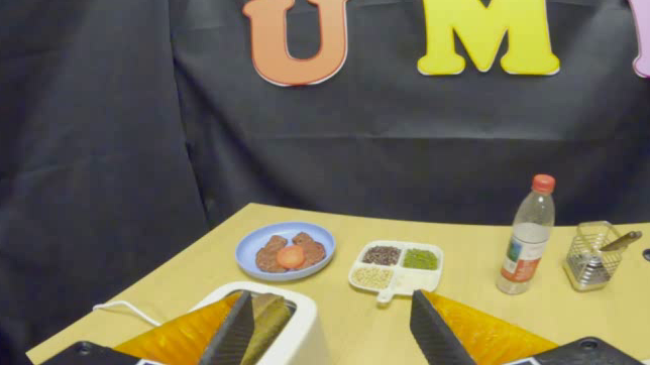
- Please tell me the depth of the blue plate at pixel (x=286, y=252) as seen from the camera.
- Approx. 615 millimetres.
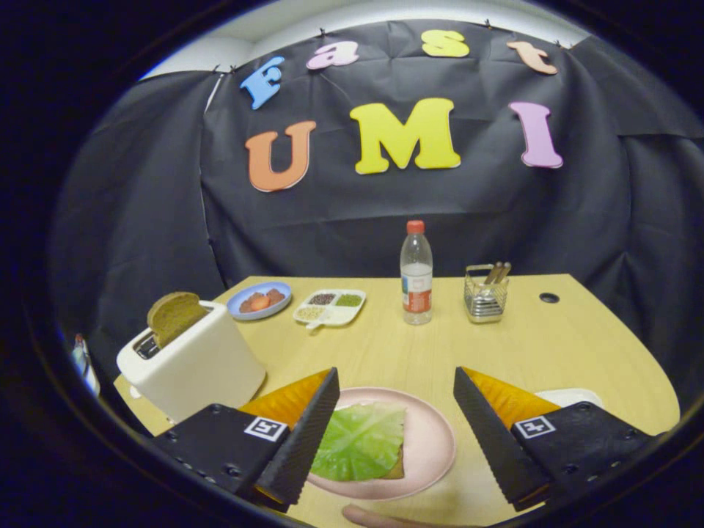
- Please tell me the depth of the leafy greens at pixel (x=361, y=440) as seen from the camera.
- Approx. 201 millimetres.
